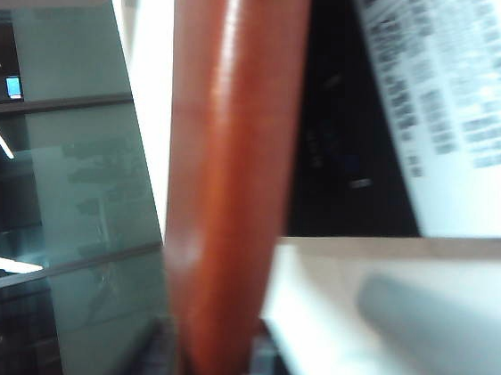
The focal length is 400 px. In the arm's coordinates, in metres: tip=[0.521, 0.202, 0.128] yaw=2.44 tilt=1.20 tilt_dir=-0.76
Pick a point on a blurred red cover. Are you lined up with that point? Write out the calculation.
Blurred red cover: pixel (235, 153)
Spot straight below the gripper: (216, 317)
Offset right in the image ≈ -0.016 m, ignoring height (the point only appears right of the landing spot because of the viewpoint)
Offset up in the image ≈ 0.034 m
Image right, in the arm's axes = (cos(yaw), sin(yaw)) = (cos(2.44), sin(2.44)) = (-0.764, 0.645)
Image up, in the arm's axes = (-sin(yaw), cos(yaw)) = (-0.645, -0.764)
Move = offset right × image right + offset up × image up = -0.016 × (-0.764, 0.645) + 0.034 × (-0.645, -0.764) = (-0.010, -0.036) m
Goal = tip + move = (0.521, 0.202) + (-0.010, -0.036) = (0.511, 0.166) m
Length of the move = √((-0.010)² + (-0.036)²) = 0.037 m
Lined up (within 0.02 m)? 0.037 ≥ 0.02, so no
